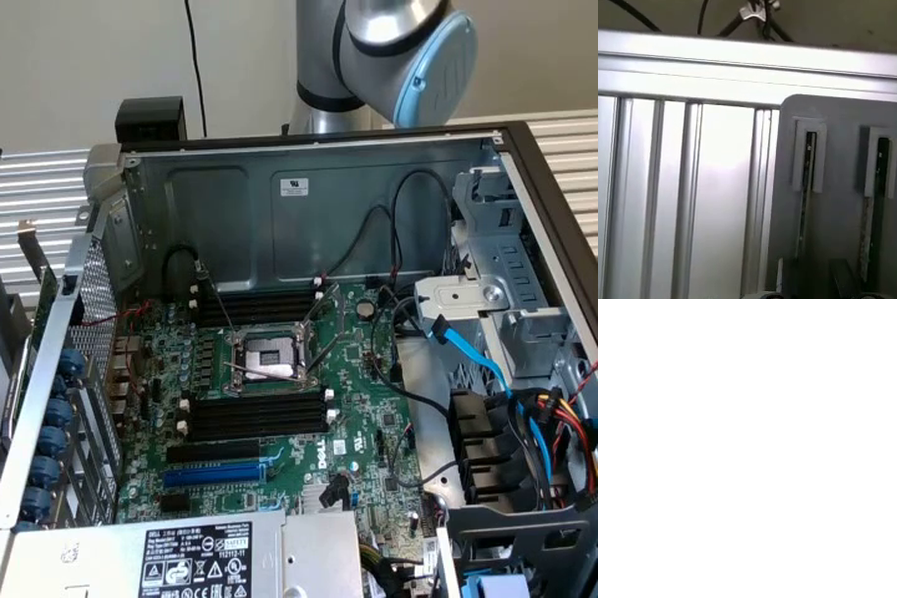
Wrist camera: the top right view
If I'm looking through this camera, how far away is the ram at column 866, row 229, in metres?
about 0.203 metres

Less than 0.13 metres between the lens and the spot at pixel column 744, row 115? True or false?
false

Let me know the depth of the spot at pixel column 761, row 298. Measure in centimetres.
about 10.6 centimetres

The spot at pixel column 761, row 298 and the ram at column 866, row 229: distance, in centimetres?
about 11.3 centimetres

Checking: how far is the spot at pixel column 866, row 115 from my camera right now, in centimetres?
about 20.7 centimetres

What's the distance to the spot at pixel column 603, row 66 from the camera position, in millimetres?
about 226 millimetres

